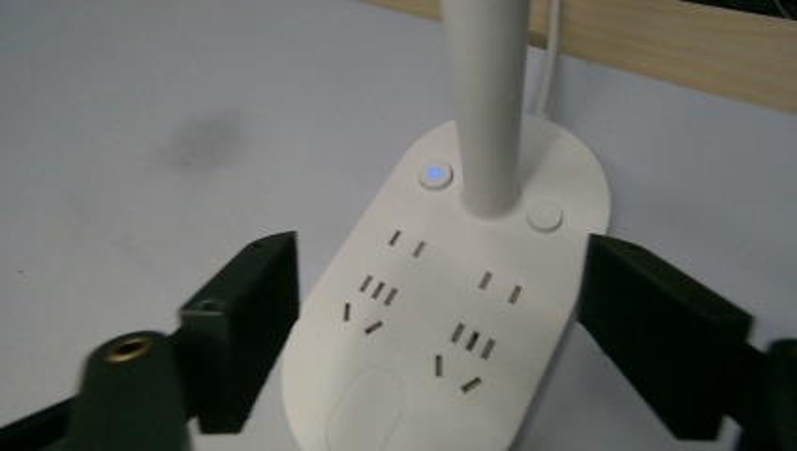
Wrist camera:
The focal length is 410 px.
[request] Does the plain round button at (546,215) lie within pixel columns 0 to width / 2?
[reply] no
[request] Suppose the plain round button at (546,215) and a cup placed at the exact middle of the image trade positions. Which way does the cup travel, right or left?
[reply] right
